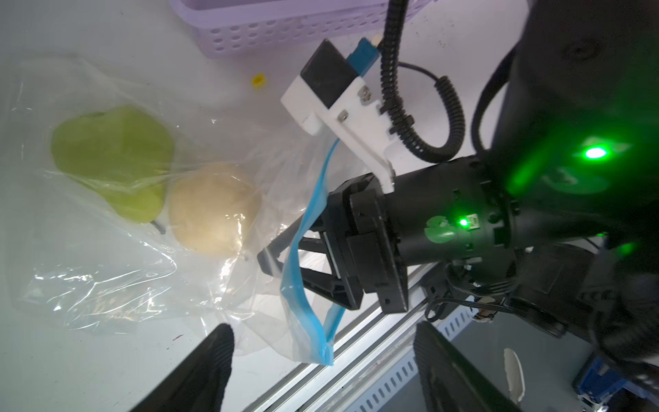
For the next grasp on the green pear, shift left or shift right? Left.
Sideways distance, fingertips to the pale round fruit? Left 0.096 metres.
How far must I push the gripper forward so the fingertips line up with the pale round fruit? About 0.112 metres.
Looking at the image, is the bag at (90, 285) situated on the gripper's left or right? Left.
Measured only along the gripper's pointing direction, how far away from the fingertips is the bag? About 0.096 metres.
How far forward of the tool tip is the green pear, along the tool axis? About 0.098 metres.
